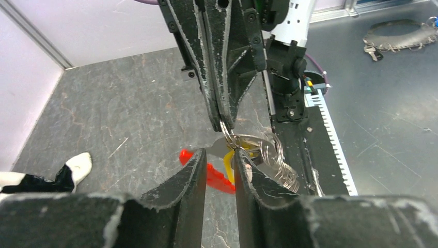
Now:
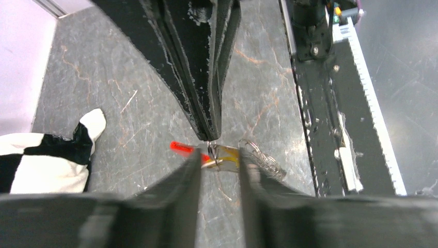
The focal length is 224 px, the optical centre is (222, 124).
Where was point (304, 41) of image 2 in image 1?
[282, 105]
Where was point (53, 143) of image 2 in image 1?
[33, 184]
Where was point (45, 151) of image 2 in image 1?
[24, 190]
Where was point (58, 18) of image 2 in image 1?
[65, 69]
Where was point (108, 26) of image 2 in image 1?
[110, 80]
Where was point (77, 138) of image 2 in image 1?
[59, 180]
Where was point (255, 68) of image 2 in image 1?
[239, 126]
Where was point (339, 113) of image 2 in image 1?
[313, 170]
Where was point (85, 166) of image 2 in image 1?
hidden
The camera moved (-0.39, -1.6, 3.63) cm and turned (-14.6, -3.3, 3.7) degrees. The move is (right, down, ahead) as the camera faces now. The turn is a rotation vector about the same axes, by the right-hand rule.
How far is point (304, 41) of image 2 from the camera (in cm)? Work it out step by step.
In image 1: (282, 105)
Lens distortion: small
Without the rotation = (282, 105) rotated by (14.6, 3.3, -3.7) degrees = (297, 39)
Shift in x = 297 - 304 = -7 px, too small to triangulate
Depth ~ 45.7 cm
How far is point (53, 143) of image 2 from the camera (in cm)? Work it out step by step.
In image 1: (33, 184)
Lens distortion: small
Without the rotation = (33, 184) rotated by (14.6, 3.3, -3.7) degrees = (63, 135)
Shift in x = 63 - 53 = 10 px
Pixels from centre = 63 - 222 = -159 px
Depth = (focal length * move right - pixels from centre * move ahead) / shift = (224 * (-0.39) - (-159) * 3.63) / 10 = (-87.36 - (-577.17)) / 10 = 489.81 / 10 = 49.0 cm
